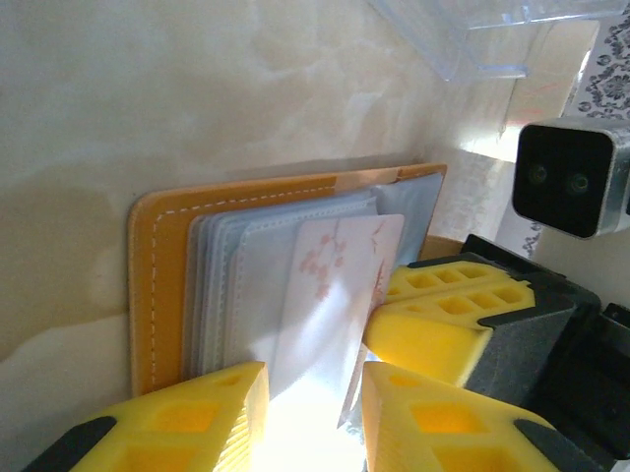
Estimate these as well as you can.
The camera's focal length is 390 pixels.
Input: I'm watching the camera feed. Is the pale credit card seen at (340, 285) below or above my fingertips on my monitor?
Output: The pale credit card seen at (340, 285) appears above the fingertips in the picture.
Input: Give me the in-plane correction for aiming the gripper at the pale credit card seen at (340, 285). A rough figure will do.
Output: 1 centimetre right / 1 centimetre up.
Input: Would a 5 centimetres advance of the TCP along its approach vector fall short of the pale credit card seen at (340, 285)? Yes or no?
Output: No.
